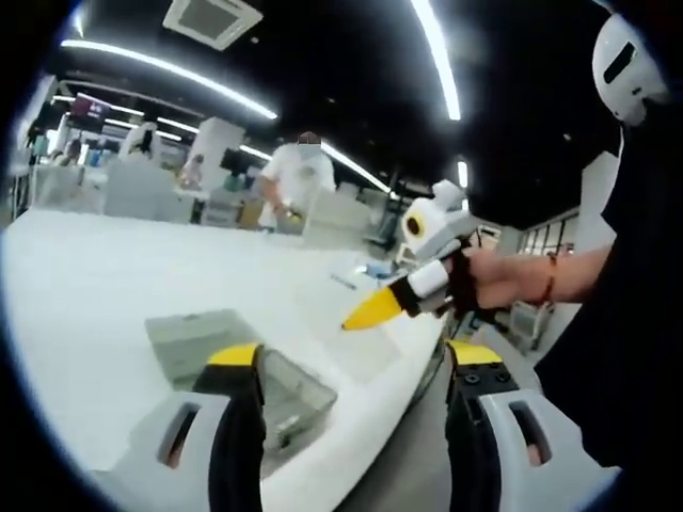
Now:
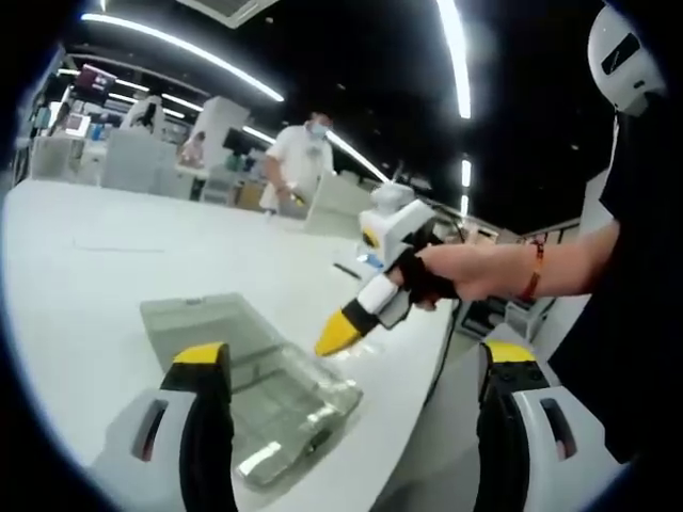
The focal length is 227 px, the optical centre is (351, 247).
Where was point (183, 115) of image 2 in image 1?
[180, 138]
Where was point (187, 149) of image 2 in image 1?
[186, 172]
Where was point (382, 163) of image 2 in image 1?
[380, 172]
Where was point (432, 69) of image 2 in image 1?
[419, 75]
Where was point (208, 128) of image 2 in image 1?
[205, 150]
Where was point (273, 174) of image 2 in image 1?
[270, 193]
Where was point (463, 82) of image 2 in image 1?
[450, 85]
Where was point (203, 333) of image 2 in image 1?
[203, 345]
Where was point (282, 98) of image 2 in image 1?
[275, 115]
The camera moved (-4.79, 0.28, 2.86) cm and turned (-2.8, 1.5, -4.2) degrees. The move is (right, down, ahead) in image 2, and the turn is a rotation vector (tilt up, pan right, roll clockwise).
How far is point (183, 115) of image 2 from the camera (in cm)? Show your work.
In image 1: (180, 138)
Lens distortion: too large to triangulate
Estimated depth ≈ 336.9 cm
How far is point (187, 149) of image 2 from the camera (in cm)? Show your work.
In image 1: (186, 172)
Lens distortion: too large to triangulate
Estimated depth ≈ 275.6 cm
